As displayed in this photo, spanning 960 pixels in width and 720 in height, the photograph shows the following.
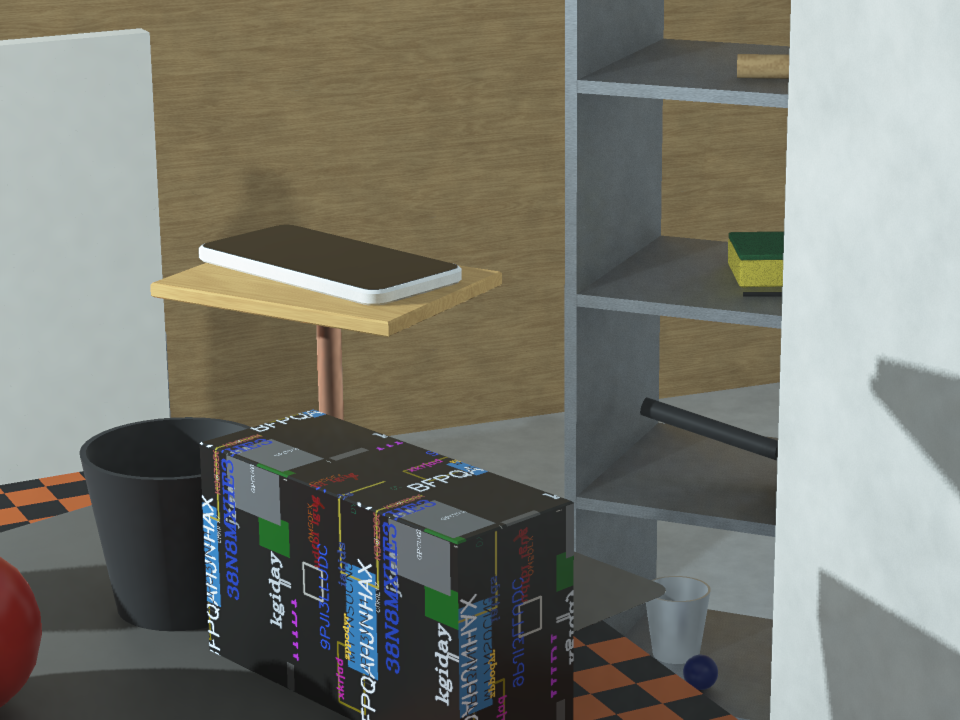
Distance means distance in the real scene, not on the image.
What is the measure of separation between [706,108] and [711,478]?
1.769 m

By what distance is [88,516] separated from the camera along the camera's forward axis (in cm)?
127.1

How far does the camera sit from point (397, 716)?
39.61 inches

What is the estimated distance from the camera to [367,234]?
4.144 m

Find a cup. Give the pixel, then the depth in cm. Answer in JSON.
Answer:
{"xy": [153, 517], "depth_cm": 109.7}

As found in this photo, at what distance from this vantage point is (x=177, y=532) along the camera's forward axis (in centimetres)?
110.1

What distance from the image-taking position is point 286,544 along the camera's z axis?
103.9 centimetres

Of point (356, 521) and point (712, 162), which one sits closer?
point (356, 521)

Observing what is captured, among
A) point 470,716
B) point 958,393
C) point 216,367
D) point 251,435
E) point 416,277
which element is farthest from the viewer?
point 216,367

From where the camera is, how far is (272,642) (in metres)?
1.063

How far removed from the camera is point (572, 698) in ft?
3.353

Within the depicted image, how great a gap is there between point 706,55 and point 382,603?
1.689m

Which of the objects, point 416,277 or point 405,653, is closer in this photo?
point 405,653

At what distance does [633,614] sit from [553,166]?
154.4 cm

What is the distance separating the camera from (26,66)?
5.342ft

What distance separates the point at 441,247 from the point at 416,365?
0.722 ft

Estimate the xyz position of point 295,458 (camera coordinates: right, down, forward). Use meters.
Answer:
(-0.082, 0.044, 1.049)

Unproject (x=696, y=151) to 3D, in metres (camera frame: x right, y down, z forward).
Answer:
(0.398, -0.383, 4.338)
